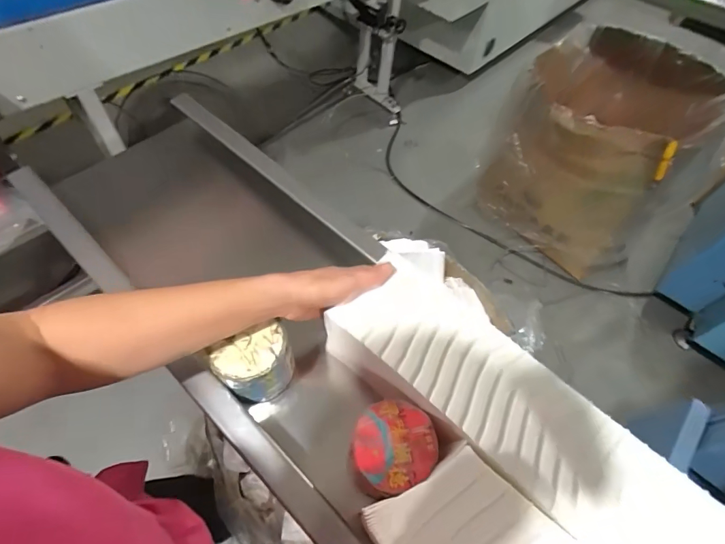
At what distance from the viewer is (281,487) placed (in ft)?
1.354

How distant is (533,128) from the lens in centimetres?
130.2

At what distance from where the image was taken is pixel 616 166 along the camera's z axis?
122.1 cm

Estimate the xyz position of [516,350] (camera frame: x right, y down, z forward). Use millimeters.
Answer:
(165, 83, 424)

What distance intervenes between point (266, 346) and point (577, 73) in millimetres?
1779

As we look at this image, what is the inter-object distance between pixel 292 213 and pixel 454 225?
1.219 metres

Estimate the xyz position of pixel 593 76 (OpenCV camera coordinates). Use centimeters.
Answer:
(94.9, -80.4, 159.4)

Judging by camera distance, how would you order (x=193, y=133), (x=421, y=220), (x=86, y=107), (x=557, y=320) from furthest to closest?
(x=421, y=220) > (x=557, y=320) > (x=86, y=107) > (x=193, y=133)

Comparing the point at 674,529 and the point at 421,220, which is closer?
the point at 674,529

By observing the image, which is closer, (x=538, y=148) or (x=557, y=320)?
(x=538, y=148)

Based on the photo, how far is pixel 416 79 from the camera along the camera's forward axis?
243.0 centimetres

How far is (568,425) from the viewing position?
0.387 meters

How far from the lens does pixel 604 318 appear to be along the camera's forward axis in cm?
152.3

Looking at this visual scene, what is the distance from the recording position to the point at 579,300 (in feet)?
5.197

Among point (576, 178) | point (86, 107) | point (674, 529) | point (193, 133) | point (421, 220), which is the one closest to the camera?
point (674, 529)

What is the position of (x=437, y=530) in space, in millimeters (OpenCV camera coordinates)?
(63, 216, 337)

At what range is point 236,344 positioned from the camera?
0.431 m

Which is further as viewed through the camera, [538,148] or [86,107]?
[538,148]

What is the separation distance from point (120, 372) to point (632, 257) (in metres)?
2.060

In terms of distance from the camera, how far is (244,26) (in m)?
1.287

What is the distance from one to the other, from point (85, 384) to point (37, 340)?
6.0 centimetres

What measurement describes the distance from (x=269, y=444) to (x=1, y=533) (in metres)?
0.260

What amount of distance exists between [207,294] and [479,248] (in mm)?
1513
